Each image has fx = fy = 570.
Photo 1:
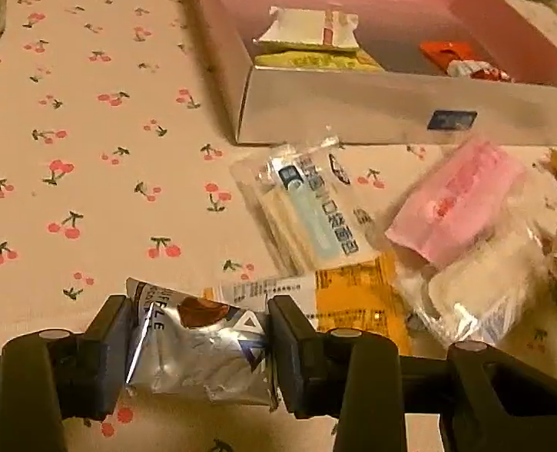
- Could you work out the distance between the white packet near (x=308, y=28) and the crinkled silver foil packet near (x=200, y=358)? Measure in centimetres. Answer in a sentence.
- The straight-line distance between the white packet near (x=308, y=28) and the crinkled silver foil packet near (x=200, y=358) is 26.1 cm.
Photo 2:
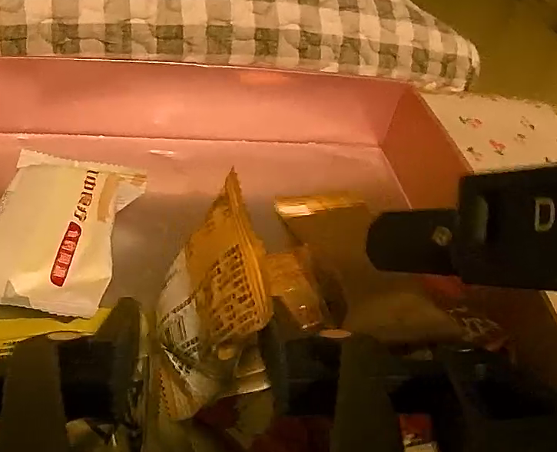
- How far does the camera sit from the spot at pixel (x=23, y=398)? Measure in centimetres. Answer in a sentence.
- The spot at pixel (x=23, y=398) has a depth from the camera of 7.6 cm.
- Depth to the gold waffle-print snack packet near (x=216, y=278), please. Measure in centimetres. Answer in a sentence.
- In camera coordinates, the gold waffle-print snack packet near (x=216, y=278) has a depth of 15.2 cm.
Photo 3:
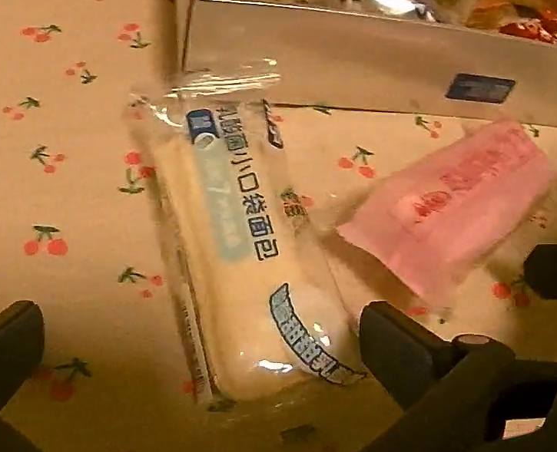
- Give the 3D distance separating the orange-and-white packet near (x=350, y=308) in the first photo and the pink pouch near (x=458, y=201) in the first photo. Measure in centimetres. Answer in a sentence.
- The 3D distance between the orange-and-white packet near (x=350, y=308) in the first photo and the pink pouch near (x=458, y=201) in the first photo comes to 8.7 cm.
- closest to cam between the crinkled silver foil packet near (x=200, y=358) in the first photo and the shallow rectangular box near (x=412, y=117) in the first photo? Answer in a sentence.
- Of the two, the crinkled silver foil packet near (x=200, y=358) in the first photo and the shallow rectangular box near (x=412, y=117) in the first photo, the one nearest the camera is the crinkled silver foil packet.
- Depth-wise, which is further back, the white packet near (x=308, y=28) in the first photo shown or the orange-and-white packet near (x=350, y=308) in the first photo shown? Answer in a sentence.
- Between the white packet near (x=308, y=28) in the first photo shown and the orange-and-white packet near (x=350, y=308) in the first photo shown, the object deeper in the scene is the white packet.
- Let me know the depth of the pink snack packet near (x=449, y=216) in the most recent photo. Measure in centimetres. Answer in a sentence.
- Along the camera's viewing axis, the pink snack packet near (x=449, y=216) in the most recent photo is 17.3 cm out.
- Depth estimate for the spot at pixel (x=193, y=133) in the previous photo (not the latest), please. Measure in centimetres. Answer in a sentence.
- The estimated depth of the spot at pixel (x=193, y=133) in the previous photo (not the latest) from the camera is 29.3 cm.
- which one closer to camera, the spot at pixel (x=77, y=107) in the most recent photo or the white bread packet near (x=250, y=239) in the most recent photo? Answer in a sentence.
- Looking at the spot at pixel (x=77, y=107) in the most recent photo and the white bread packet near (x=250, y=239) in the most recent photo, what sits nearer the lens is the white bread packet near (x=250, y=239) in the most recent photo.
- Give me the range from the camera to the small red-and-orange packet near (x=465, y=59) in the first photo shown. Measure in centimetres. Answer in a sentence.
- Relative to the camera, the small red-and-orange packet near (x=465, y=59) in the first photo shown sits at a depth of 40.3 cm.
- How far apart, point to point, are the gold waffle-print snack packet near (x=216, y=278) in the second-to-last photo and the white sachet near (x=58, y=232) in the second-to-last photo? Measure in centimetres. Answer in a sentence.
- distance from the gold waffle-print snack packet near (x=216, y=278) in the second-to-last photo to the white sachet near (x=58, y=232) in the second-to-last photo is roughly 8.6 cm
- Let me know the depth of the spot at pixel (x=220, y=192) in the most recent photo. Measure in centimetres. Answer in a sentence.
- Relative to the camera, the spot at pixel (x=220, y=192) in the most recent photo sits at a depth of 17.1 cm.
